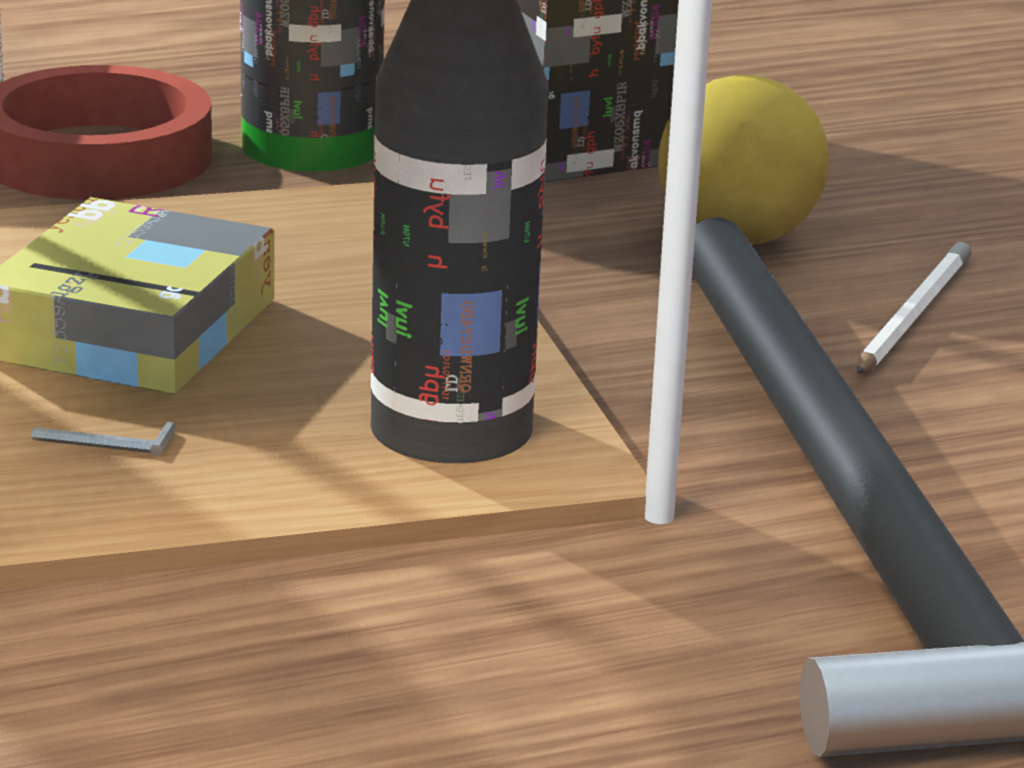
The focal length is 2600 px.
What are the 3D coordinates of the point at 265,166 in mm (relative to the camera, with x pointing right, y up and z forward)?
(-103, 91, 1085)

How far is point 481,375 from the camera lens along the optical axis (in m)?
0.824

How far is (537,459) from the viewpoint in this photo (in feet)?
2.758

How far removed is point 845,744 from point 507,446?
187 mm

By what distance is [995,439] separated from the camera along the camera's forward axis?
34.77 inches

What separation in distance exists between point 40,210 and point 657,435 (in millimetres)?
319

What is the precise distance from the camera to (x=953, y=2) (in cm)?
132.6

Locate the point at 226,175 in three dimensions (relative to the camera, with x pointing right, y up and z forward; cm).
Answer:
(-11.8, 8.6, 107.5)

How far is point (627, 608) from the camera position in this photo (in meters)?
0.774

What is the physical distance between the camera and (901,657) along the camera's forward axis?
70.5cm

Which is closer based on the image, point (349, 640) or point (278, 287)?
point (349, 640)

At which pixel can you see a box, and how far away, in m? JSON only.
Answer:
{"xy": [133, 293], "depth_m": 0.876}

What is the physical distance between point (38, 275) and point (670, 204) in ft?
0.778

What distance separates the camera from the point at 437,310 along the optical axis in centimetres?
81.2

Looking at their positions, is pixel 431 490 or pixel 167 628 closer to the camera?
pixel 167 628

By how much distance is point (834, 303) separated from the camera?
38.60 inches

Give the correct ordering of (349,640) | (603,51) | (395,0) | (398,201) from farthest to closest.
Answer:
(395,0) > (603,51) > (398,201) > (349,640)

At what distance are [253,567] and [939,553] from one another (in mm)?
205
